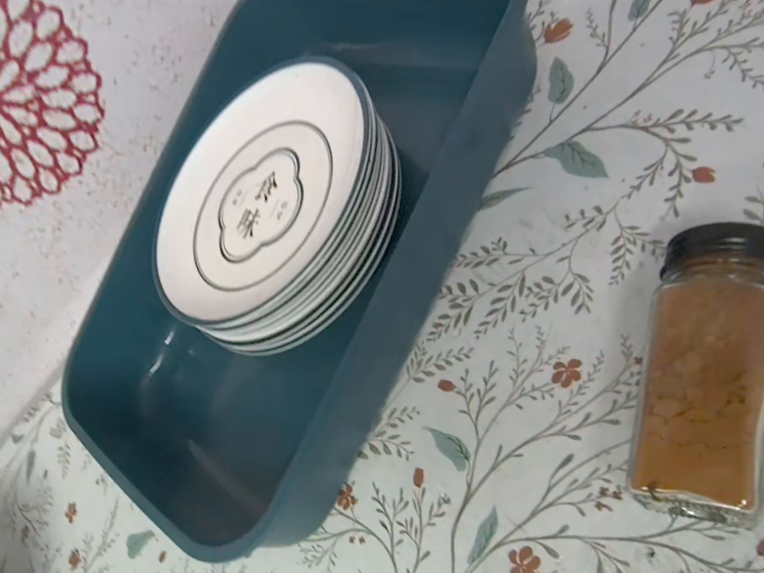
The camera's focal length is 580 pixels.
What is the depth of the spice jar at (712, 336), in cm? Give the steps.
True size ≈ 10.7 cm
Edge pixels: (691, 510), (727, 222)
Apparent size = √((727 − 691)² + (510 − 222)²) = 290 px
Distance from the camera = focal length × true size / apparent size = 580 × 10.7 / 290 = 21.4 cm
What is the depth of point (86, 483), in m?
0.508
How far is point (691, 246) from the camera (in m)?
0.237
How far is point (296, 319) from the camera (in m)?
0.355
